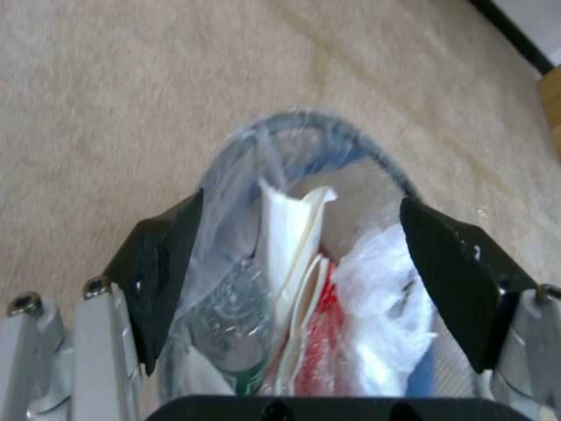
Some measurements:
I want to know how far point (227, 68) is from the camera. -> 21.2 in.
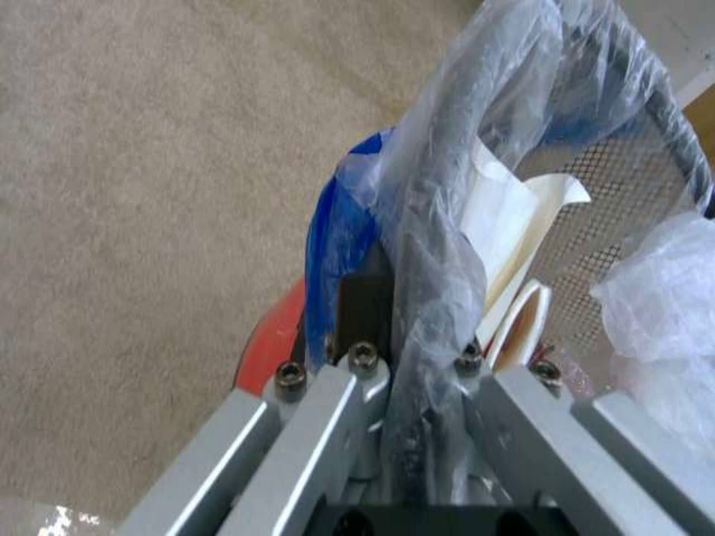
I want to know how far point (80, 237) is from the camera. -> 16.3 in.
